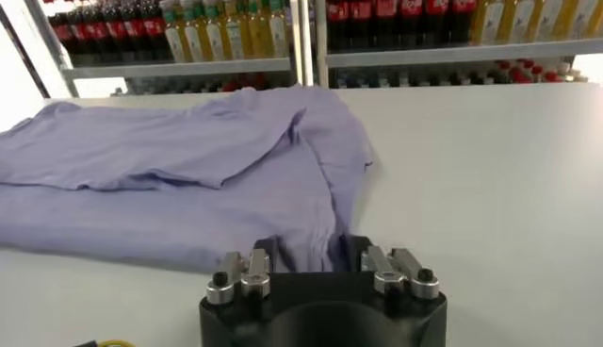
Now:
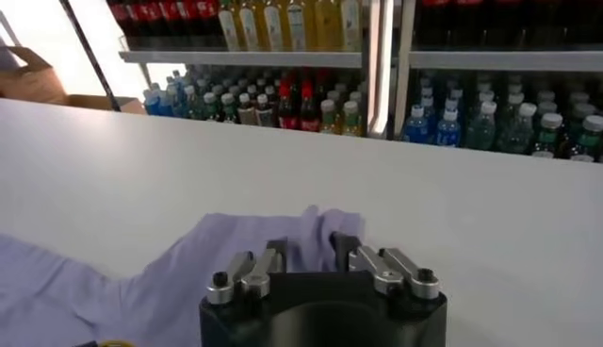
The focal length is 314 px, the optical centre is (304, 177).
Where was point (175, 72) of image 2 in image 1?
[118, 89]
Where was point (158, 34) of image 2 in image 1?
[105, 51]
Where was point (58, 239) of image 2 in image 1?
[106, 155]
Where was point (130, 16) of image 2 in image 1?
[75, 35]
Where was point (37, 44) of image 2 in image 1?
out of view
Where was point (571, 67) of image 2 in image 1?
[432, 60]
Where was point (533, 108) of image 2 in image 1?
hidden
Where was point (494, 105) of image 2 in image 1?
hidden
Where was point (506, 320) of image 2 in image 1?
[376, 140]
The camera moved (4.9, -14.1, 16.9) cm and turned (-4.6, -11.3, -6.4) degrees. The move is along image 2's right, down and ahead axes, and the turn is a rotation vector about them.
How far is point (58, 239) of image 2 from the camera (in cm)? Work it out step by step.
Match in image 1: (106, 155)
Lens distortion: small
Corrected for the turn = (106, 155) rotated by (4.6, 11.3, 6.4) degrees = (187, 116)
Parallax in x = 187 − 58 = 129 px
Pixels from centre = 187 − 304 = -117 px
Depth = (focal length × move right − pixels from centre × move ahead) / parallax = (314 × 4.9 − (-117) × 16.9) / 129 = (1538.6 − (-1977.3)) / 129 = 3515.9 / 129 = 27.3 cm
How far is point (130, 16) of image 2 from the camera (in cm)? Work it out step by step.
Match in image 1: (75, 35)
Lens distortion: small
Corrected for the turn = (75, 35) rotated by (4.6, 11.3, 6.4) degrees = (168, 1)
Parallax in x = 168 − 130 = 38 px
Pixels from centre = 168 − 304 = -136 px
Depth = (focal length × move right − pixels from centre × move ahead) / parallax = (314 × 4.9 − (-136) × 16.9) / 38 = (1538.6 − (-2298.4)) / 38 = 3837 / 38 = 101.0 cm
